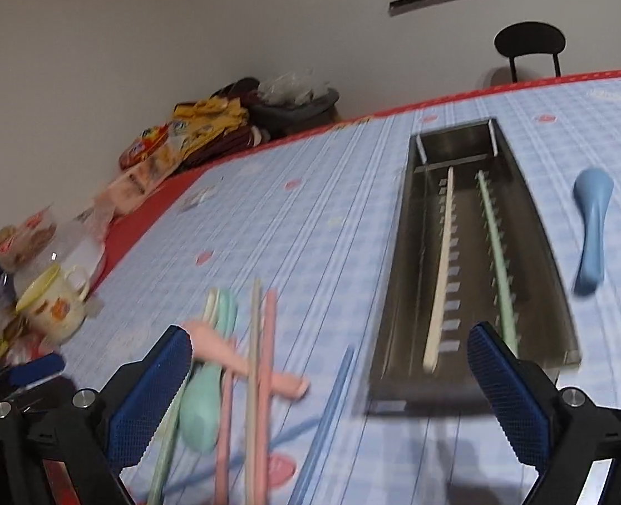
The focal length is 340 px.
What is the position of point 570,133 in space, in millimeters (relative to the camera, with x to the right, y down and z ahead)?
(291, -128, 285)

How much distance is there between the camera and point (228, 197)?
1.780 feet

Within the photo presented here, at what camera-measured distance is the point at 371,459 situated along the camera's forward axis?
15.4 cm

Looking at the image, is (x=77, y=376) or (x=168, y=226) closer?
(x=77, y=376)

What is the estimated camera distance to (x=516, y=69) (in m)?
0.93

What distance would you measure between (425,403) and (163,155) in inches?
36.31

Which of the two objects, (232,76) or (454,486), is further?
(232,76)

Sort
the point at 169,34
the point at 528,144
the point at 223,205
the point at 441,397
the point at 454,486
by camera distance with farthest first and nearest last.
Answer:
the point at 169,34 → the point at 223,205 → the point at 528,144 → the point at 441,397 → the point at 454,486

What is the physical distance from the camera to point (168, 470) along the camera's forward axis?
0.620 feet

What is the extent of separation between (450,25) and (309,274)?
1.16m

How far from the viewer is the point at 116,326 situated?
37.1 cm

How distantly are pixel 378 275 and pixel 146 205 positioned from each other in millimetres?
680

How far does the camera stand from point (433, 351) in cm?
18.3

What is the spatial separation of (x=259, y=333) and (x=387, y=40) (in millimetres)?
1205

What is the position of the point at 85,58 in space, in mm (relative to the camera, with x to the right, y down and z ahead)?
(-694, -567, 746)

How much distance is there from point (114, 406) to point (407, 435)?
0.14 m

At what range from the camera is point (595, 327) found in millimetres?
142

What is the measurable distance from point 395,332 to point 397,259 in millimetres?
52

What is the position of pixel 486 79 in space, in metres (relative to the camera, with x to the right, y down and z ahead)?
(0.654, -0.635, 1.034)

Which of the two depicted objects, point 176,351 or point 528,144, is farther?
point 528,144

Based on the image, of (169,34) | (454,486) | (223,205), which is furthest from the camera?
(169,34)

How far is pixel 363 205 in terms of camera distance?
13.83 inches

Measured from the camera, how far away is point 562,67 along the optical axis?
2.868 ft
